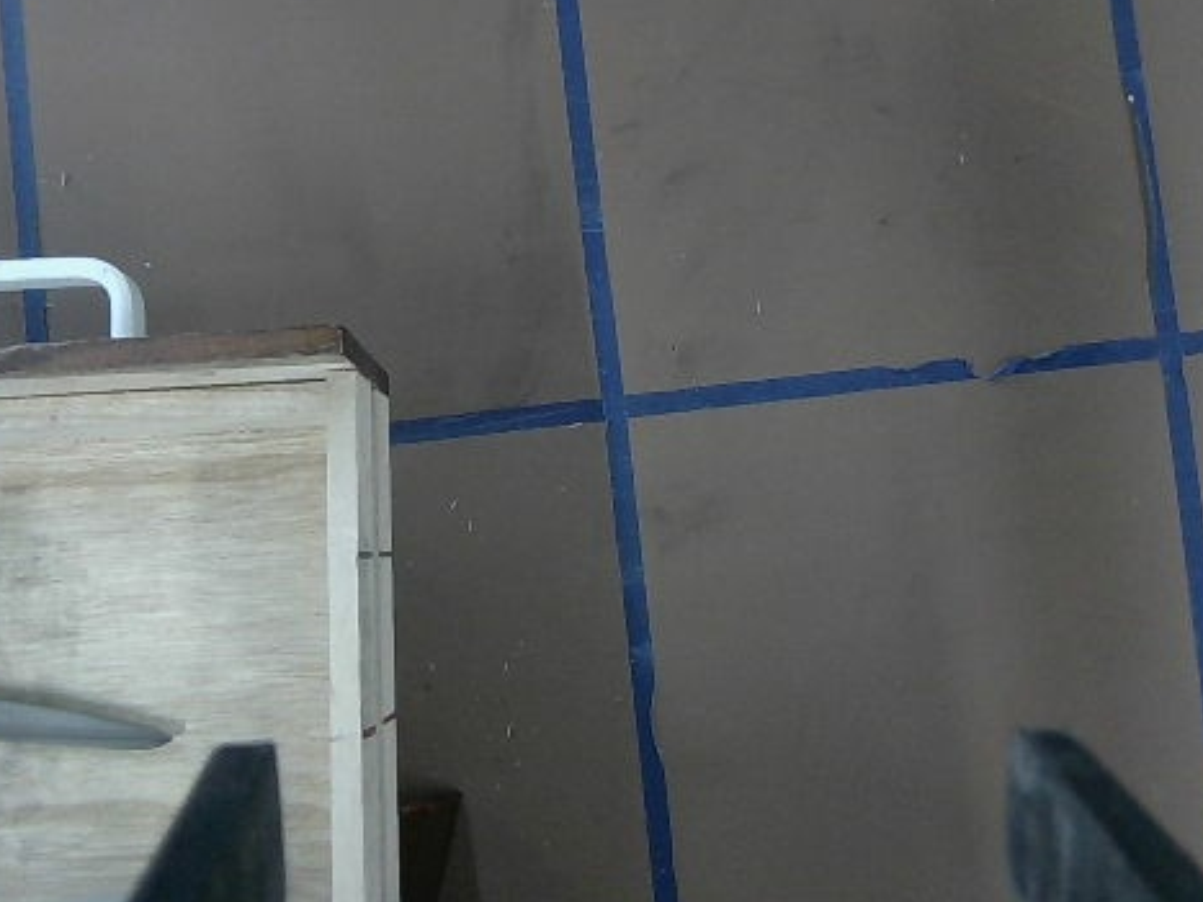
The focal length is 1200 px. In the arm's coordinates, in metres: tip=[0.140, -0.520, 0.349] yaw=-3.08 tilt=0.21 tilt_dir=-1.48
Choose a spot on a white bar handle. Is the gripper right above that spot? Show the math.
White bar handle: at (29, 271)
Where the gripper would land: (592, 557)
Offset right in the picture ≈ -0.181 m
Offset up in the picture ≈ 0.105 m
Picture right, in the arm's axes = (cos(yaw), sin(yaw)) = (cos(-3.08), sin(-3.08)) = (-0.998, -0.062)
Picture up, in the arm's axes = (-sin(yaw), cos(yaw)) = (0.062, -0.998)
Move = offset right × picture right + offset up × picture up = -0.181 × (-0.998, -0.062) + 0.105 × (0.062, -0.998) = (0.187, -0.094) m
Target = tip + move = (0.140, -0.520) + (0.187, -0.094) = (0.327, -0.614) m
Distance to move = √(0.187² + (-0.094)²) = 0.209 m
Lined up (within 0.02 m)? 0.209 ≥ 0.02, so no
